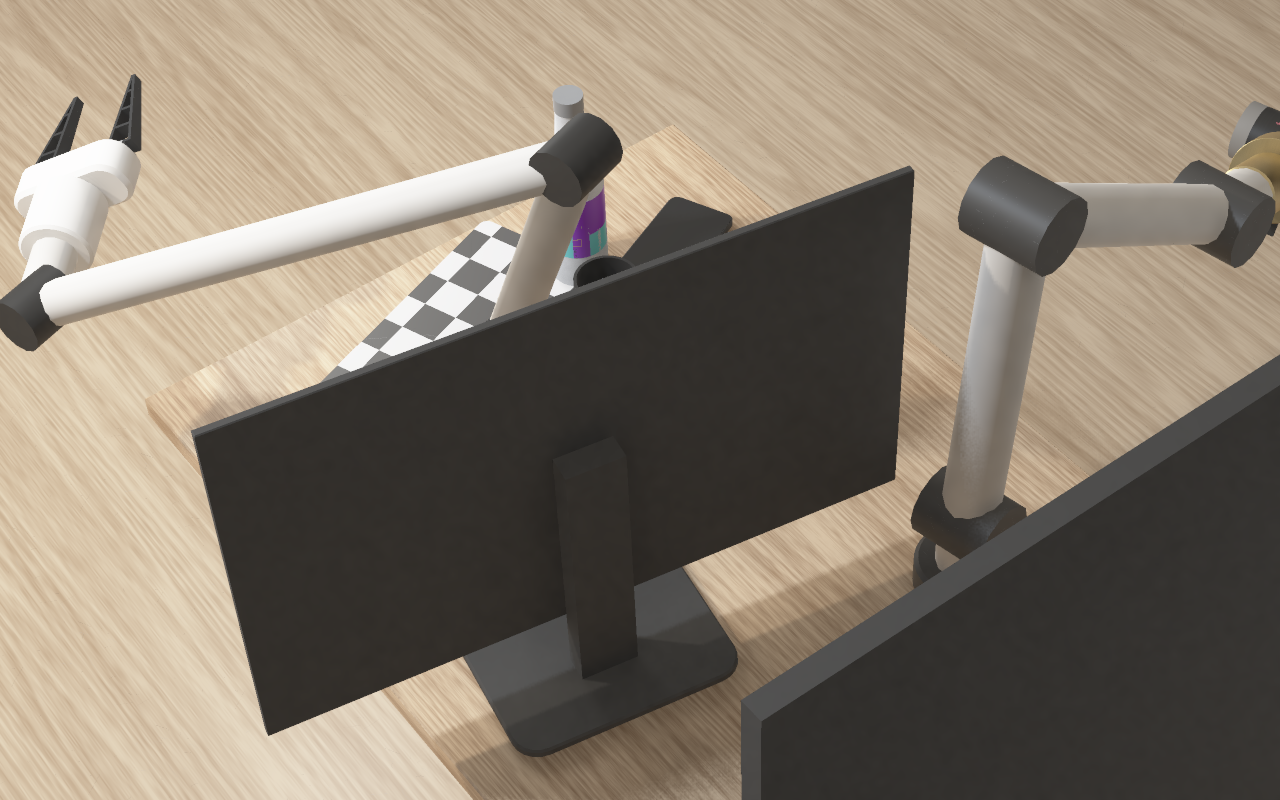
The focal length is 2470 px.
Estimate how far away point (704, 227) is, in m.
2.58
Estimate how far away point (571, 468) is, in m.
2.00
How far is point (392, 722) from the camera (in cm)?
301.7
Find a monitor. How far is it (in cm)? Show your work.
Pixel: (566, 476)
Edges: (243, 639), (899, 397)
Span in pixels = √((899 - 243)² + (639 - 397)²) = 699 px
Physical span ≈ 61.0 cm
Depth = focal length × physical span / span in pixels = 2470 × 61.0 / 699 = 215.6 cm
